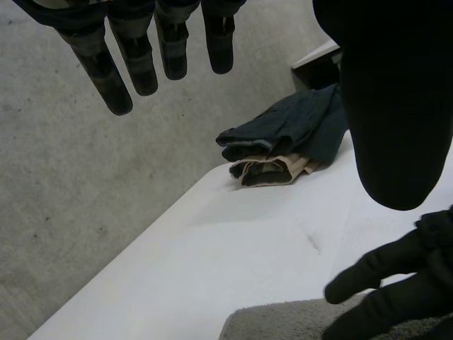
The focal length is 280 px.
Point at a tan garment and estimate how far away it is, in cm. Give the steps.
Location: (253, 171)
Endpoints: (231, 173), (316, 166)
Apparent size = sqrt((316 - 231)^2 + (173 - 166)^2) = 85 px
Physical size: about 19.0 cm
Distance from the camera = focal length * physical size / apparent size = 280 * 19.0 / 85 = 62.6 cm
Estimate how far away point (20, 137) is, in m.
0.576
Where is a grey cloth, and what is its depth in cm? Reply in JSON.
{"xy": [304, 124], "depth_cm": 53.5}
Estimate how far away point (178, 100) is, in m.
0.928
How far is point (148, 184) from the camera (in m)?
0.788
